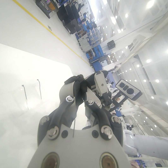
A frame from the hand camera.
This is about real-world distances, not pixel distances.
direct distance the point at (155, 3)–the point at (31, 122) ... 5.7 m
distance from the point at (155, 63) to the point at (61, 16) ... 5.8 m
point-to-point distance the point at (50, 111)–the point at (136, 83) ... 7.7 m
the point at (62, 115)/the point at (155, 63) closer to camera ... The point at (62, 115)
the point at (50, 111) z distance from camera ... 0.4 m
